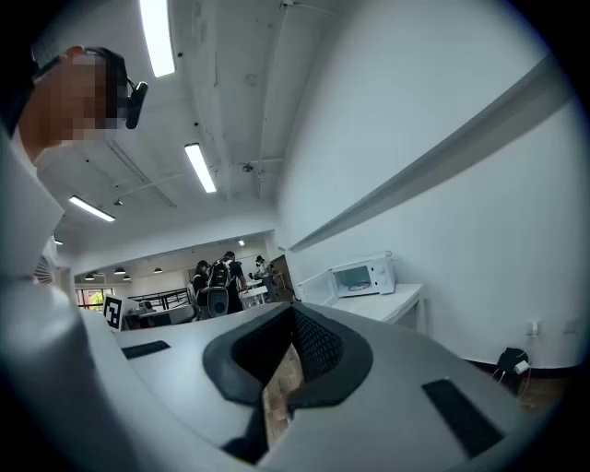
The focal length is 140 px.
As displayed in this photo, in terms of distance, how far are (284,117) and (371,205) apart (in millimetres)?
1708

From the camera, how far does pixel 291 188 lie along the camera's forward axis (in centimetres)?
245.9

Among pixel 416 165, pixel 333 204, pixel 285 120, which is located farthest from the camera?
pixel 285 120

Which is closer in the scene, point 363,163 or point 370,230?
point 363,163

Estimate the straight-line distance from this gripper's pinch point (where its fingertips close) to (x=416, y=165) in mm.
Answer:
999

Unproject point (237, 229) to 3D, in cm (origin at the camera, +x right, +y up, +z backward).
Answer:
(-157.6, 15.0, -357.6)

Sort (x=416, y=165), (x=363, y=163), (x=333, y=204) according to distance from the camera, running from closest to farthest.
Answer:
(x=416, y=165) → (x=363, y=163) → (x=333, y=204)

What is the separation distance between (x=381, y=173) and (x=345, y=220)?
30.08 inches

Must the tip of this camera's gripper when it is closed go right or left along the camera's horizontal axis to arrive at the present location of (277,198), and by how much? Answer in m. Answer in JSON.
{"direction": "left", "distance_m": 0.465}

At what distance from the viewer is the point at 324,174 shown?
1.45 m

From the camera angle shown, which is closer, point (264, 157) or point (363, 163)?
point (363, 163)

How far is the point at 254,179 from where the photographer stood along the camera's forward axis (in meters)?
3.16

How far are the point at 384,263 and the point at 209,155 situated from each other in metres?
2.92

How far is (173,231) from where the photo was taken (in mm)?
3079

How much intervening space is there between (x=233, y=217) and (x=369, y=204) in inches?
134.61

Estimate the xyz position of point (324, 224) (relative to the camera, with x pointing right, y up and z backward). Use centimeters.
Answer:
(34.4, 12.6, -169.5)

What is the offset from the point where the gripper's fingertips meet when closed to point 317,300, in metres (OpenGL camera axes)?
(0.156, -0.404, -0.809)

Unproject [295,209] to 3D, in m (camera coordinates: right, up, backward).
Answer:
(-0.013, 0.460, -2.540)

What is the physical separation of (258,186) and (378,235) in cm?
299.3

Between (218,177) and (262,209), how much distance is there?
58.26 inches

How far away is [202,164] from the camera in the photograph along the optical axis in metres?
1.75

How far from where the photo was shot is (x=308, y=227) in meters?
2.16

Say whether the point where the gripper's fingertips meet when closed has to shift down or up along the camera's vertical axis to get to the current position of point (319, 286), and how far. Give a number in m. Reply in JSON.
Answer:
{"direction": "down", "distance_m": 0.319}

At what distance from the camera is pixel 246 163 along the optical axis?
7.652 ft

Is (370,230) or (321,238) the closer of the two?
(370,230)

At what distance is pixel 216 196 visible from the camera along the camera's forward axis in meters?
3.54

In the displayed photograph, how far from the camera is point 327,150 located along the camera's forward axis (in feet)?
4.15
